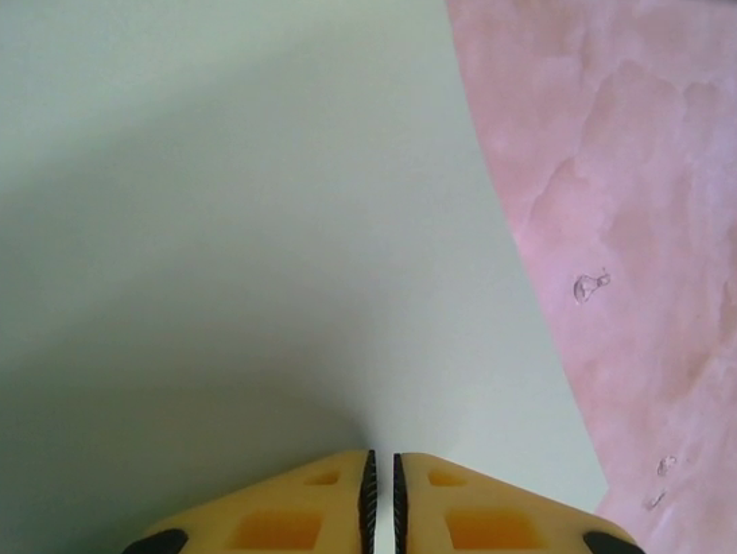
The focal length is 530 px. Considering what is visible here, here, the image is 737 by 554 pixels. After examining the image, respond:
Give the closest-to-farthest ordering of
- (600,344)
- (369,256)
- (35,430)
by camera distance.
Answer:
(35,430) < (369,256) < (600,344)

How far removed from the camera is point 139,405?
0.073m

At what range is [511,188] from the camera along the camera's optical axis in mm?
109

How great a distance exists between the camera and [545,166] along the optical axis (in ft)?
0.374

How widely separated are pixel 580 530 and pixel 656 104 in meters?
0.116

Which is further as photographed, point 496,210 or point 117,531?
point 496,210

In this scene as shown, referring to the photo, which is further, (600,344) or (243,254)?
(600,344)

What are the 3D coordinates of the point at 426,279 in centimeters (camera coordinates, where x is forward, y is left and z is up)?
(9.9, -1.1, -0.1)

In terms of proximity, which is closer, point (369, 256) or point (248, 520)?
point (248, 520)

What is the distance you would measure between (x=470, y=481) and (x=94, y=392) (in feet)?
0.176

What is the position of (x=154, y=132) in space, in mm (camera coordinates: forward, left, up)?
(72, 29, 19)

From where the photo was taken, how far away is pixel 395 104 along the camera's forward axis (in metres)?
0.092

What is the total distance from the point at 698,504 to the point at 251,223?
175 millimetres

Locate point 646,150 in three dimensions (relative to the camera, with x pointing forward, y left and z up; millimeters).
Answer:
(135, -72, 33)

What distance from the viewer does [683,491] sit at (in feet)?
0.533

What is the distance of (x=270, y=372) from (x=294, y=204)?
0.087 feet

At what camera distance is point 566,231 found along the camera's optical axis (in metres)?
0.120

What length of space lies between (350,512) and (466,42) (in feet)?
0.274

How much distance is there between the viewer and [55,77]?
0.065 metres

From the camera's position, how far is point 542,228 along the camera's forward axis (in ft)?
0.378

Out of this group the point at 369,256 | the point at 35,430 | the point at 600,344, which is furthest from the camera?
the point at 600,344

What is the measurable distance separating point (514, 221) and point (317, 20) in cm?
5.5

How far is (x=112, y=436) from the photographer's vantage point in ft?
0.236
